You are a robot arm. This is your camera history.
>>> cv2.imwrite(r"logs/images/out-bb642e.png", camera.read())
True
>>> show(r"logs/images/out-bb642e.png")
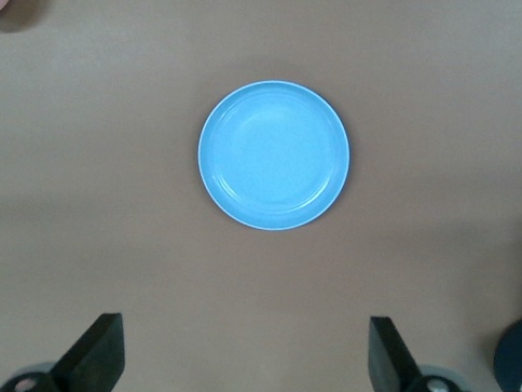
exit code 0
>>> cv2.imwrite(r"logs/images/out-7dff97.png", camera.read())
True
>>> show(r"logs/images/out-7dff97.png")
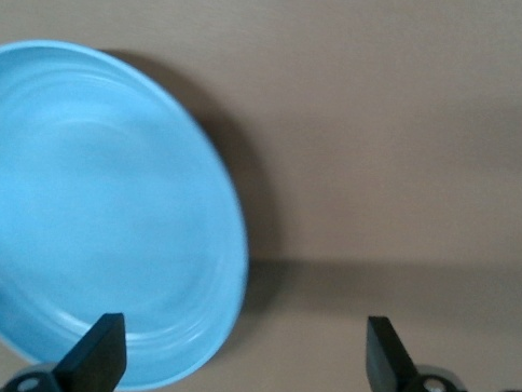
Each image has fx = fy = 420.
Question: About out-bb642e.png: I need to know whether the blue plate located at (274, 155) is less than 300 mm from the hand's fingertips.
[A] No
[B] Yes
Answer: A

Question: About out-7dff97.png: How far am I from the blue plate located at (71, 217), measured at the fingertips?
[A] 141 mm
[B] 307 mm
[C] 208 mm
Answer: A

